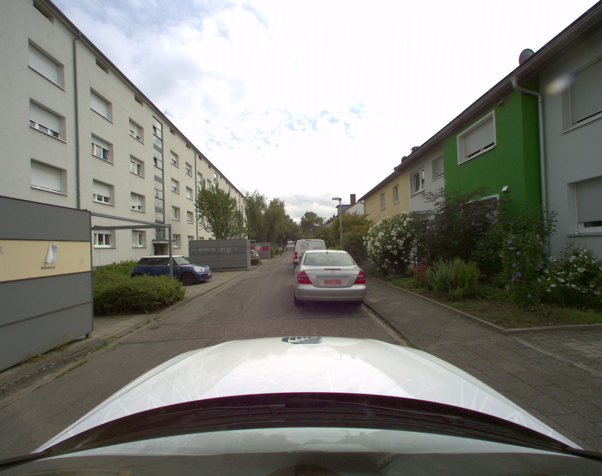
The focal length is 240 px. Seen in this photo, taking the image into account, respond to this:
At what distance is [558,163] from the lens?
21.6ft

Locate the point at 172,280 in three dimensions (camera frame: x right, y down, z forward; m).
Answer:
(-3.86, 1.27, 7.26)

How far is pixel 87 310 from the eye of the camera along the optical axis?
14.2 ft

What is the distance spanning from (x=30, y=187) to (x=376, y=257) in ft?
52.2

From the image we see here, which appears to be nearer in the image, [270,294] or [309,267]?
[309,267]

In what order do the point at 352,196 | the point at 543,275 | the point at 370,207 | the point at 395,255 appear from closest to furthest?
the point at 543,275 → the point at 395,255 → the point at 370,207 → the point at 352,196

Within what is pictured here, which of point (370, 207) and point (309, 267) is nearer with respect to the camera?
point (309, 267)

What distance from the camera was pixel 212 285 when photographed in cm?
1072

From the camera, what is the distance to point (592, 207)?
19.8 ft

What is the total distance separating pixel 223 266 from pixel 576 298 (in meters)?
18.2

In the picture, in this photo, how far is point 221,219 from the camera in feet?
78.2

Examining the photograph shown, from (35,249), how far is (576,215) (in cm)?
1128

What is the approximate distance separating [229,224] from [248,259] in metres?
5.61

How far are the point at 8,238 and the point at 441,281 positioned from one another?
7908 millimetres

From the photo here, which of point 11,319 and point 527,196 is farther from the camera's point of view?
point 527,196

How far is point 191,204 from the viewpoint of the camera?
2907cm

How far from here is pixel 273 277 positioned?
1228 cm

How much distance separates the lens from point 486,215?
815 cm

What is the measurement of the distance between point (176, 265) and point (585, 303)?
1349 cm

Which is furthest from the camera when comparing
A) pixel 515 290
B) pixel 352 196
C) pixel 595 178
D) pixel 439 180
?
pixel 352 196

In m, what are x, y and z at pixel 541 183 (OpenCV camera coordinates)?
(6.65, -1.48, 6.89)

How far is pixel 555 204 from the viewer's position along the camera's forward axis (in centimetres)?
667

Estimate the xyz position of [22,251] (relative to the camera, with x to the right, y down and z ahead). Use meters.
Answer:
(-3.87, 0.19, 3.35)
